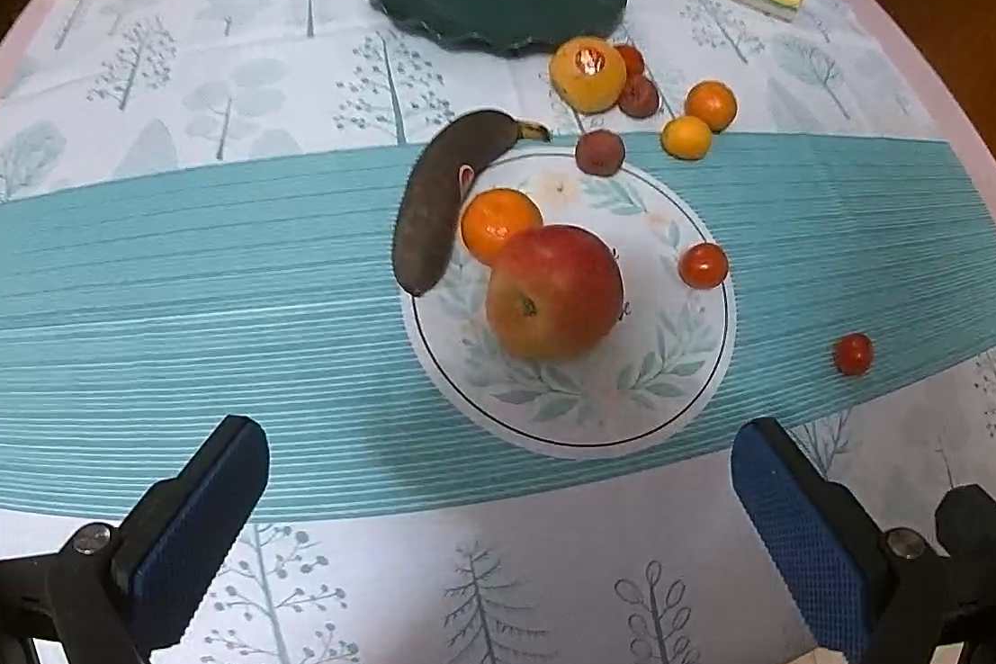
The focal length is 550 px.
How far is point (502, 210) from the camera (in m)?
0.30
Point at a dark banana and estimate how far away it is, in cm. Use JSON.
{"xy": [440, 207], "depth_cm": 30.7}
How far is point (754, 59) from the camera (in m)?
0.47
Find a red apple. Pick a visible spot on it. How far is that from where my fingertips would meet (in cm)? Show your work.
Where the fingertips would meet: at (492, 409), depth ≈ 13.1 cm
Red apple: at (552, 292), depth ≈ 25.5 cm
Ahead = object depth - fingertip depth = 25.5 - 13.1 = 12.4 cm
Right of the fingertips ≈ 2.8 cm
Down from the fingertips ≈ -2.2 cm
Total distance = √(ahead² + right² + down²) = √(12.4² + 2.8² + (-2.2)²) = 12.9 cm
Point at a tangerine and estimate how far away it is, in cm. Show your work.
Position in the image: (498, 224)
Opposite edges: (463, 243), (526, 195)
Size in the image = √((526 - 463)² + (243 - 195)²) = 79 px
Actual size ≈ 4.4 cm
Depth = focal length × actual size / size in the image = 550 × 4.4 / 79 = 30.6 cm
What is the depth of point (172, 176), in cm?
33.2
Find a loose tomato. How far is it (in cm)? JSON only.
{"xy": [852, 353], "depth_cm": 29.8}
